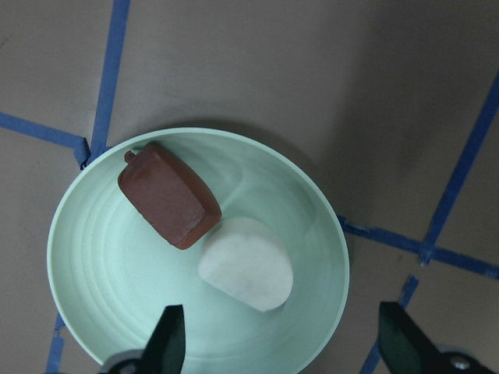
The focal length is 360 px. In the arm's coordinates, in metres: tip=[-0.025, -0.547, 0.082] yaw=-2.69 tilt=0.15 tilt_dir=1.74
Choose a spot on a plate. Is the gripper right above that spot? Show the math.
Plate: at (115, 273)
Where the gripper would land: (276, 255)
Gap right in the image: about -0.111 m
Gap up in the image: about -0.023 m
Image right, in the arm's axes = (cos(yaw), sin(yaw)) = (cos(-2.69), sin(-2.69)) = (-0.900, -0.436)
Image up, in the arm's axes = (-sin(yaw), cos(yaw)) = (0.436, -0.900)
Move = gap right * image right + gap up * image up = -0.111 * (-0.900, -0.436) + (-0.023) * (0.436, -0.900) = (0.090, 0.069) m
Target = tip + move = (-0.025, -0.547) + (0.090, 0.069) = (0.065, -0.478) m
Distance to move = sqrt(0.090^2 + 0.069^2) = 0.113 m
Lined up (within 0.02 m)? 0.113 >= 0.02, so no
